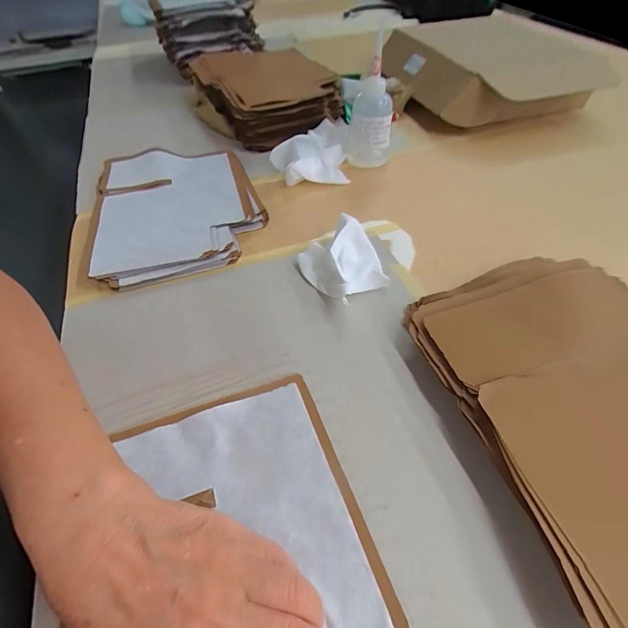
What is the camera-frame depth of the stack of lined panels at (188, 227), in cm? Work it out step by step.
Opposite edges: (93, 219), (268, 219)
Physical span across the view ≈ 24.0 cm
Span in the image = 268 - 93 = 175 px
Focal length ≈ 350 px
Distance = focal length · physical span / span in the image = 350 · 24.0 / 175 = 48.0 cm
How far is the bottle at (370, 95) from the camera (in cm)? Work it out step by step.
Opposite edges: (381, 22), (366, 168)
Physical span across the view ≈ 22.2 cm
Span in the image = √((381 - 366)² + (168 - 22)²) = 147 px
Distance = focal length · physical span / span in the image = 350 · 22.2 / 147 = 52.9 cm
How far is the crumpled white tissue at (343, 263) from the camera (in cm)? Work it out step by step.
Opposite edges: (340, 214), (382, 288)
Physical span across the view ≈ 9.4 cm
Span in the image = √((382 - 340)² + (288 - 214)²) = 85 px
Distance = focal length · physical span / span in the image = 350 · 9.4 / 85 = 38.7 cm
